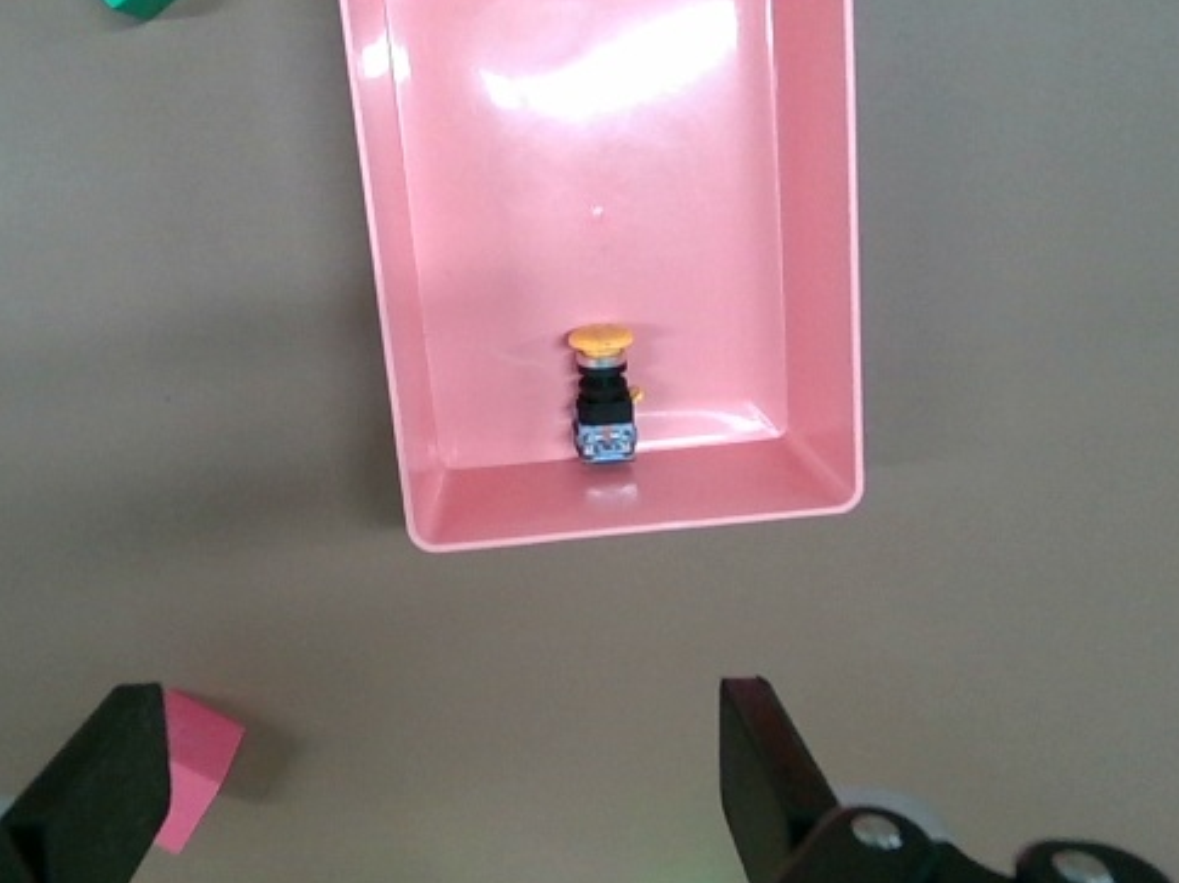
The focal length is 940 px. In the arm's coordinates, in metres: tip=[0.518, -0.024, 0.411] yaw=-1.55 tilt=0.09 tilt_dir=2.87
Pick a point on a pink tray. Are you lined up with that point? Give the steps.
Pink tray: pixel (601, 74)
Spot straight below the gripper: (499, 310)
Error right in the picture ≈ 0.060 m
Error up in the picture ≈ 0.138 m
Picture right, in the arm's axes = (cos(yaw), sin(yaw)) = (cos(-1.55), sin(-1.55)) = (0.021, -1.000)
Picture up, in the arm's axes = (-sin(yaw), cos(yaw)) = (1.000, 0.021)
Move = error right * picture right + error up * picture up = 0.060 * (0.021, -1.000) + 0.138 * (1.000, 0.021) = (0.139, -0.057) m
Goal = tip + move = (0.518, -0.024) + (0.139, -0.057) = (0.657, -0.081) m
Distance to move = sqrt(0.139^2 + (-0.057)^2) = 0.150 m
Lined up (within 0.02 m)? 0.150 >= 0.02, so no
